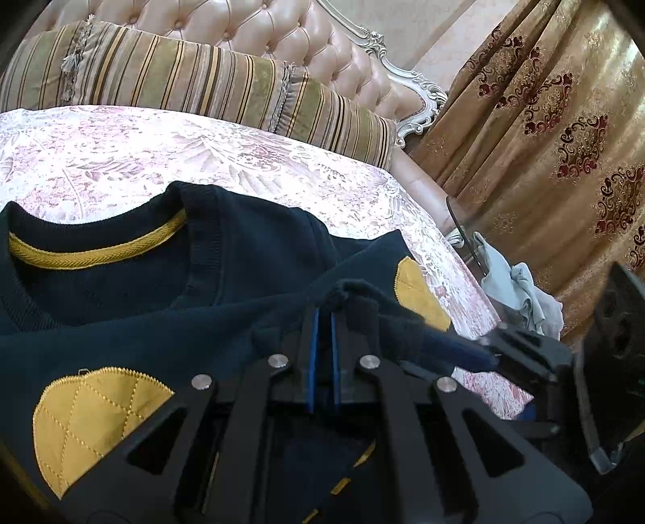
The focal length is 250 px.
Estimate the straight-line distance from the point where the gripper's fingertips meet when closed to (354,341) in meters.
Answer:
0.04

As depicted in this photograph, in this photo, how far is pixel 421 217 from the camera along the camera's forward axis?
0.48 m

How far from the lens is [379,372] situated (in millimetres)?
71

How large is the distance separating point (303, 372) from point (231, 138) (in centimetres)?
27.3

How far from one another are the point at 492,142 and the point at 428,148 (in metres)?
0.33

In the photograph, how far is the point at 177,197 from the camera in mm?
123

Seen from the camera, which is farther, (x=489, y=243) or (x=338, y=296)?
(x=489, y=243)

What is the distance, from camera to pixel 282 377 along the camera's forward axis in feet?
0.24

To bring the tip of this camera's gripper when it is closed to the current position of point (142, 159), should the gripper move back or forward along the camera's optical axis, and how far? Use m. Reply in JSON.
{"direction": "forward", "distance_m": 0.027}

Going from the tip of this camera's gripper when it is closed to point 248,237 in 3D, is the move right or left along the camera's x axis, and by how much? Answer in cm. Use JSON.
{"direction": "left", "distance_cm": 4.7}

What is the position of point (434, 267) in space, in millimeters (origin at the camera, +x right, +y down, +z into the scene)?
(170, 24, 361)

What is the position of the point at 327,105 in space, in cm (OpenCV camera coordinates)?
(0.4, -42.4, 62.6)

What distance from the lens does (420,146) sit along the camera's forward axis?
110.3 cm

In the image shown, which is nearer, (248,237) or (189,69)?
(248,237)

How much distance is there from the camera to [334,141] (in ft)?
2.29

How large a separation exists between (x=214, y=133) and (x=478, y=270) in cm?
53.3

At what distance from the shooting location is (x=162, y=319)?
9.1 cm

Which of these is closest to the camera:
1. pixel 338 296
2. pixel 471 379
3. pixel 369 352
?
pixel 369 352

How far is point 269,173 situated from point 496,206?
107.4 cm

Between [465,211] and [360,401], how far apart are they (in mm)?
1162

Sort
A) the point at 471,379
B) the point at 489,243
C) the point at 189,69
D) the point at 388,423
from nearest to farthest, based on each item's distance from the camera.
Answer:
the point at 388,423, the point at 471,379, the point at 189,69, the point at 489,243

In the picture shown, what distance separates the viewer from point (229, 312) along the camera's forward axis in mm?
117

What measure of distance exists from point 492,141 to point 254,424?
123.9cm

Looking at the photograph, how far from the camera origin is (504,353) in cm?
11.5

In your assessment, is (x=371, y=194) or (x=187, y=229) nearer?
(x=187, y=229)

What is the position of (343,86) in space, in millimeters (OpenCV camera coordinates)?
(63, -591, 740)

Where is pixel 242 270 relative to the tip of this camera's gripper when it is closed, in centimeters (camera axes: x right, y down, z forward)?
(-4.8, -2.4, 0.8)
